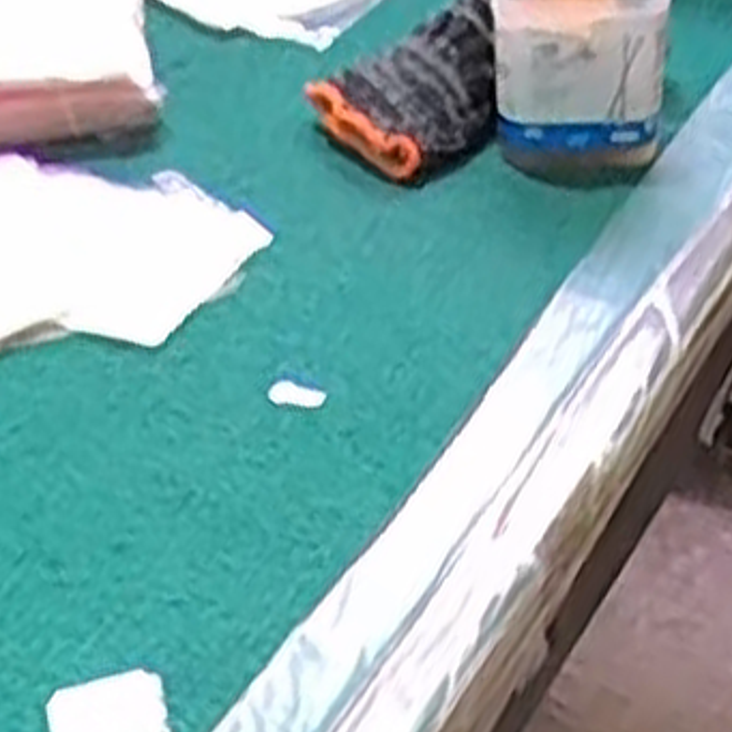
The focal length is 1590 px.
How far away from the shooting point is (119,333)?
0.536 m

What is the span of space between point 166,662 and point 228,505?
0.060 meters

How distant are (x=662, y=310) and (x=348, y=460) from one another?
0.124 metres

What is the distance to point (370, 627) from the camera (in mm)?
429

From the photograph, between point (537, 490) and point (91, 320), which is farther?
point (91, 320)

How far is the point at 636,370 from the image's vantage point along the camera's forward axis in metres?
0.509

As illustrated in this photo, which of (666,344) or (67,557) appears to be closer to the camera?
(67,557)

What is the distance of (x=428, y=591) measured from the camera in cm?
43.9

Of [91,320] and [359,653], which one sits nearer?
[359,653]

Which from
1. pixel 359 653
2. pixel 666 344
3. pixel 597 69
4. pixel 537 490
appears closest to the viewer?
pixel 359 653

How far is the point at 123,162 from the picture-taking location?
629 millimetres

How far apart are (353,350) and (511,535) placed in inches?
4.05

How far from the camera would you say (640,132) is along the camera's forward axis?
60.4 cm

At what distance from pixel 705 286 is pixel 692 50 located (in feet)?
0.600

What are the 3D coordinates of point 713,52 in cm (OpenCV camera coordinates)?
(15.5, -14.1, 69.8)

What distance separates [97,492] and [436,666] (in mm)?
120

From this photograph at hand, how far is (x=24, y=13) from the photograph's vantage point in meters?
0.671

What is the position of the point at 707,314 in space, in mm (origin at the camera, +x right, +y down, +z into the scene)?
(119, -18, 545)

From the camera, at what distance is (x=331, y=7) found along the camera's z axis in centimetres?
73.5

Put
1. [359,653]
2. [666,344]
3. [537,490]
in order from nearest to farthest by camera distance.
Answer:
[359,653]
[537,490]
[666,344]

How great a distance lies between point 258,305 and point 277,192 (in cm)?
7.6

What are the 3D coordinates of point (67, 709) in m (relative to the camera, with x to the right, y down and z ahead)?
(-0.070, 0.082, 0.389)

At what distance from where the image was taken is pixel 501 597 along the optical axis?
436 millimetres
